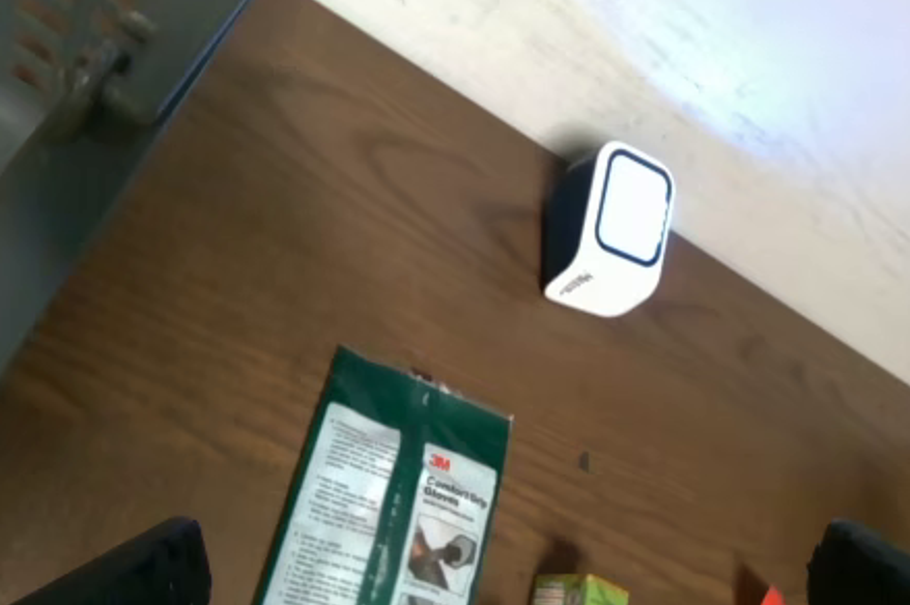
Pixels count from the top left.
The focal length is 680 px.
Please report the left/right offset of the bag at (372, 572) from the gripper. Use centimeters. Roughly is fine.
8cm to the left
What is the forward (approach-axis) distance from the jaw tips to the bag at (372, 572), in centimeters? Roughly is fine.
22cm
